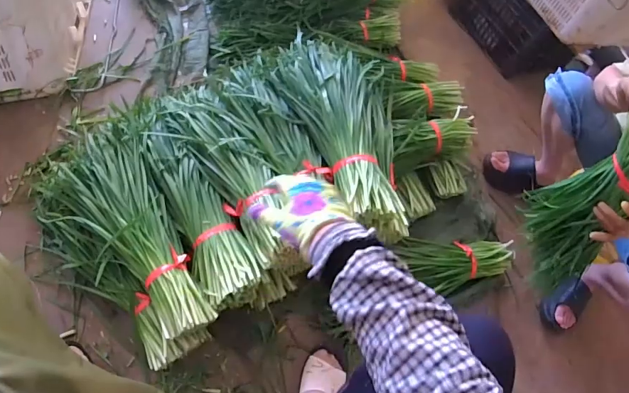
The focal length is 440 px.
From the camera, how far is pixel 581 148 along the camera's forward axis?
3.089 feet

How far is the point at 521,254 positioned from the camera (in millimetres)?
1112

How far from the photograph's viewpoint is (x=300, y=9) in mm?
1099

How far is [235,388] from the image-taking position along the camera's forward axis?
0.766 metres

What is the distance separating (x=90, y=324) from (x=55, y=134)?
476 millimetres

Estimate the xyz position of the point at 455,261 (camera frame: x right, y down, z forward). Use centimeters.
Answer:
(32.7, 13.6, 96.4)

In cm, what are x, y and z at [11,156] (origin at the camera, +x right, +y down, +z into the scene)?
(-70.6, -13.7, 86.3)

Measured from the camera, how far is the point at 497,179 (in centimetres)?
122.9

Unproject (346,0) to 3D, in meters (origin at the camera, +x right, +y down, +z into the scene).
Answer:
(0.108, -0.580, 1.190)

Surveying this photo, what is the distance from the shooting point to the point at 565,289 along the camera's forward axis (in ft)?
3.442

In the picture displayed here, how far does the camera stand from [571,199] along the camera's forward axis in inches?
27.85

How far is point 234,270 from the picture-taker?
71.7 cm

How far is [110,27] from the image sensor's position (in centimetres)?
113.9
